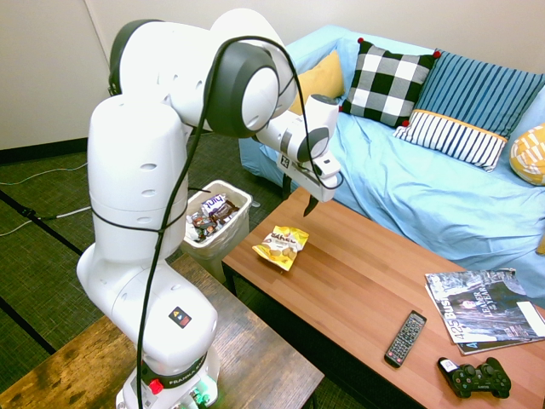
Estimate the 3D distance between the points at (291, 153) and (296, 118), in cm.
7.8
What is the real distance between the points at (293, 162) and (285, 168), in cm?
3.9
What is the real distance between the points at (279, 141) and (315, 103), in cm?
11.9
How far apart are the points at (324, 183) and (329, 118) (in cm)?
16.3
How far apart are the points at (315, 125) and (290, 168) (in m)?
0.217
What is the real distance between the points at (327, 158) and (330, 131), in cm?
7.8
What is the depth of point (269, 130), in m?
0.748
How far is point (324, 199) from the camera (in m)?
0.869
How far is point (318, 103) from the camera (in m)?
0.748
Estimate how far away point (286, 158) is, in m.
0.936
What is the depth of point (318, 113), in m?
0.742
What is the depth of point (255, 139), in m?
0.792
